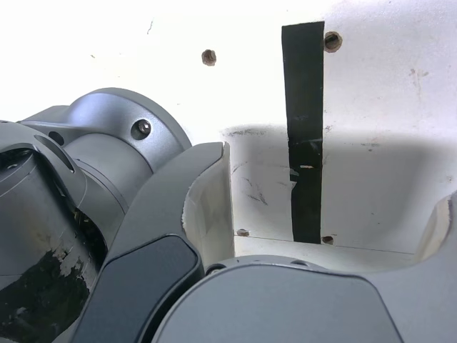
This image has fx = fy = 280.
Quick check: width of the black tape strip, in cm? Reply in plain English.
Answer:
Close to 1.9 centimetres.
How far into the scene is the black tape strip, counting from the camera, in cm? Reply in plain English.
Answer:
I'd estimate 13.9 centimetres.
